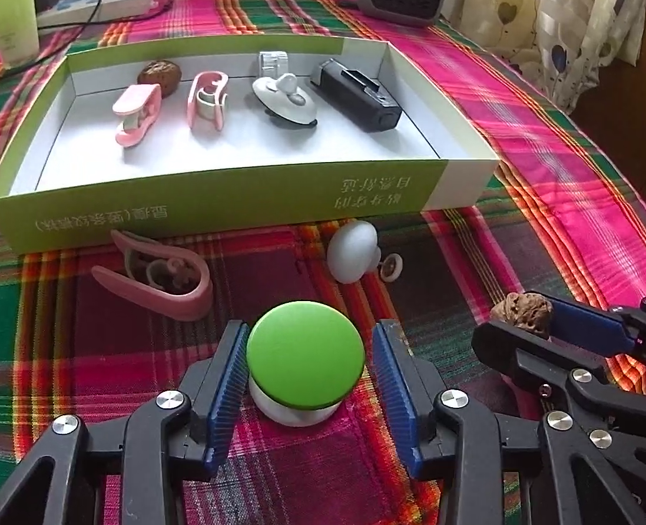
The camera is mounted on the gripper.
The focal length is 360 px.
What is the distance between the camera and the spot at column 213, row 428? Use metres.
0.072 m.
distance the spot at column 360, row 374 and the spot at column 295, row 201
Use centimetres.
7.9 cm.
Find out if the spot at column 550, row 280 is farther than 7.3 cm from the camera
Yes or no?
Yes.
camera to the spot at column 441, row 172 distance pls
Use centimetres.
15.8 cm.
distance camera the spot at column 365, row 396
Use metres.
0.123 m.
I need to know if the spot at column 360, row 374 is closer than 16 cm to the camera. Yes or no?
Yes.
